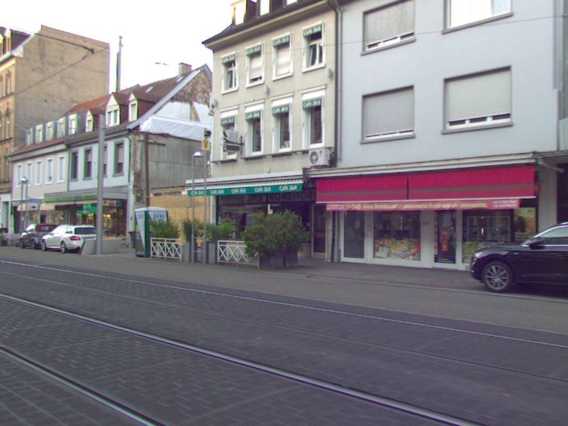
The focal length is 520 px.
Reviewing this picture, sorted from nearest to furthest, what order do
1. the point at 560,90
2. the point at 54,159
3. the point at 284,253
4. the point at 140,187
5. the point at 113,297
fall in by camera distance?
the point at 113,297, the point at 560,90, the point at 284,253, the point at 140,187, the point at 54,159

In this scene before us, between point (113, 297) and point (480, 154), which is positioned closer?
point (113, 297)

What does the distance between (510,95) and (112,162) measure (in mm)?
26720

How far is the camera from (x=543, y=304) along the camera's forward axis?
1041 cm

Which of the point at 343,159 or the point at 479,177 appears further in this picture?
the point at 343,159

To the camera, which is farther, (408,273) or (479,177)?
(408,273)

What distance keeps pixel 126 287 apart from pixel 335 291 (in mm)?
4805

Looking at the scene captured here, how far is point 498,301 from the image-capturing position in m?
10.5

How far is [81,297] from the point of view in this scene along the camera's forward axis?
1033cm

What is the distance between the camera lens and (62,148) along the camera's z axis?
40.6 m

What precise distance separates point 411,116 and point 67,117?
33.2 m

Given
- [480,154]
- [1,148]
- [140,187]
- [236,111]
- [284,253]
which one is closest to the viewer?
[480,154]

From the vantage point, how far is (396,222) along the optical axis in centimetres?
1869

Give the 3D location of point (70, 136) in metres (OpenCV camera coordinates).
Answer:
(-16.50, -5.80, 42.23)

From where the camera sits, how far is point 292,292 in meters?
12.0

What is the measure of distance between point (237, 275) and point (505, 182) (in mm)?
8635

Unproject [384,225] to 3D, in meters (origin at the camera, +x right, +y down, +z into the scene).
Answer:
(3.77, 0.43, 19.03)

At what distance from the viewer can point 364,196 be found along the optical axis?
18.0 meters

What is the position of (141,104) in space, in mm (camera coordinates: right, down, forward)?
(-9283, -6916, 35025)

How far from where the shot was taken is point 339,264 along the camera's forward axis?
2005cm

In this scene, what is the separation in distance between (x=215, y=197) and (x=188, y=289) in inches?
594

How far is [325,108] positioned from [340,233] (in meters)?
5.06

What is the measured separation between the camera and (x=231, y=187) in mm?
23135
